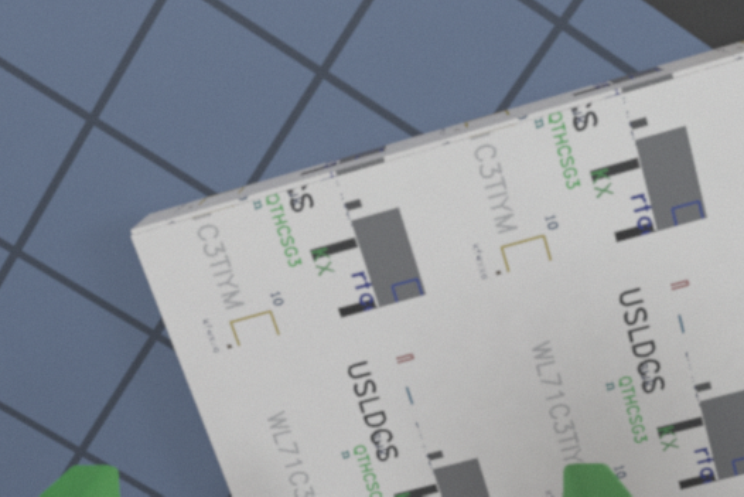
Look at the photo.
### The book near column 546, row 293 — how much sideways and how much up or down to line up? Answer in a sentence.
Shift 39 mm right and 7 mm up.

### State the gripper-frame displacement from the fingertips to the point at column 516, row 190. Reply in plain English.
32 mm right, 30 mm up and 58 mm forward, relative to the hand.

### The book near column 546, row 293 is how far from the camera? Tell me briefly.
Looks like 171 mm.

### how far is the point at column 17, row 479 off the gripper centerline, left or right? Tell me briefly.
86 mm left, more or less.

